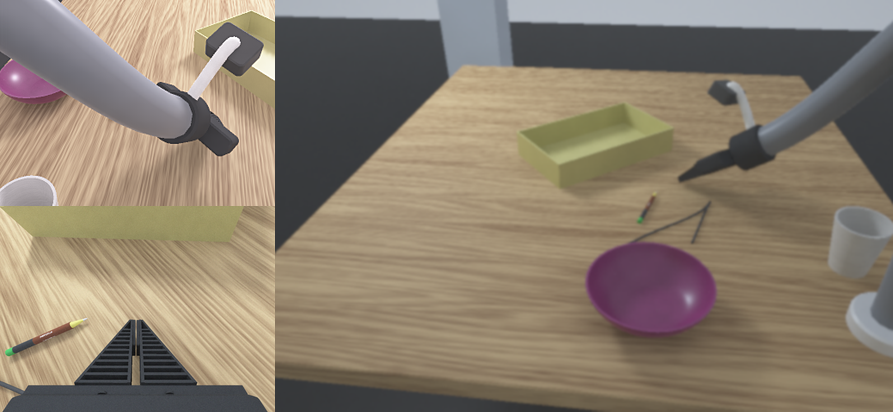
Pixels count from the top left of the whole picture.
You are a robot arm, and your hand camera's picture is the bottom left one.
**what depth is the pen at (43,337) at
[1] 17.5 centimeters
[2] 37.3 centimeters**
[1] 17.5 centimeters

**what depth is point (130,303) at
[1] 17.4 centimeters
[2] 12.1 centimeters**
[1] 17.4 centimeters

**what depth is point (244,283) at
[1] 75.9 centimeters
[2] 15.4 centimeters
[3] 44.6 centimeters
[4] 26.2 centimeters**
[2] 15.4 centimeters

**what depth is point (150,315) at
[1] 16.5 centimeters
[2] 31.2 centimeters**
[1] 16.5 centimeters

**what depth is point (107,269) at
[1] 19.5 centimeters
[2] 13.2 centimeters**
[1] 19.5 centimeters

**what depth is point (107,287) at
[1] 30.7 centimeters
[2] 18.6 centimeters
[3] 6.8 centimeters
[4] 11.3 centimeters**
[2] 18.6 centimeters

